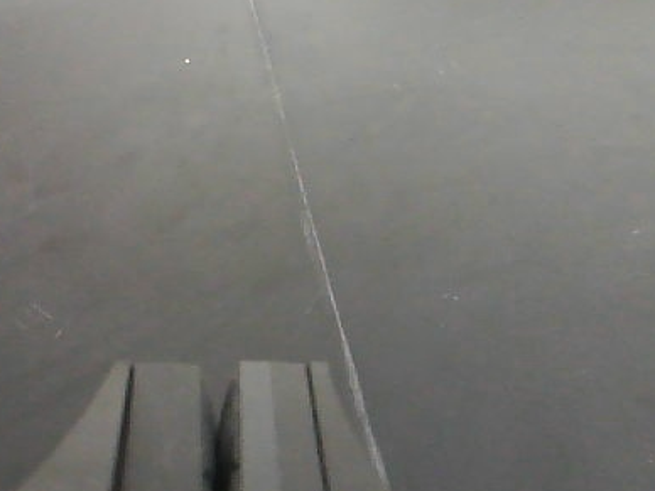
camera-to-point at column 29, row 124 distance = 17.2 inches
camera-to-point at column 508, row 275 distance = 13.4 inches
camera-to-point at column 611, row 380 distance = 11.7 inches
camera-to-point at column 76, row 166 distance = 15.9 inches
